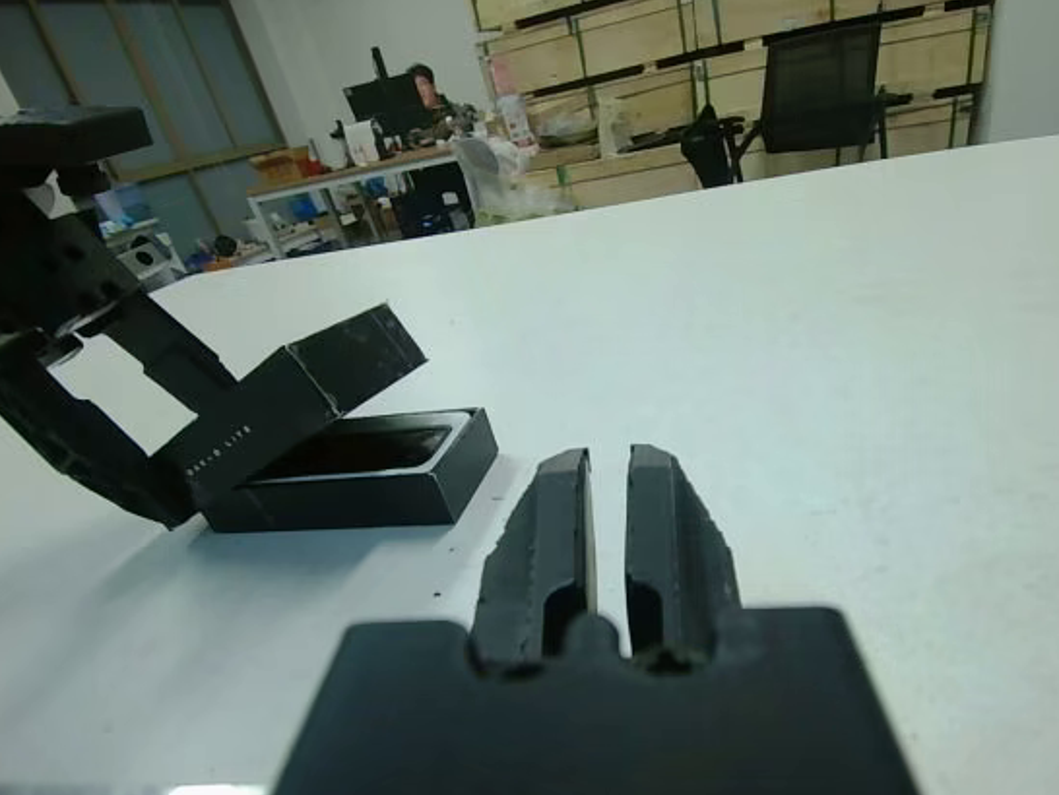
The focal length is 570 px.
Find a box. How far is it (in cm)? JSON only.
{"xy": [383, 472], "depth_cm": 21.0}
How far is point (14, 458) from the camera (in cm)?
37.2
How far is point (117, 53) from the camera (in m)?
3.595
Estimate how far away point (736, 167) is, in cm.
215.2
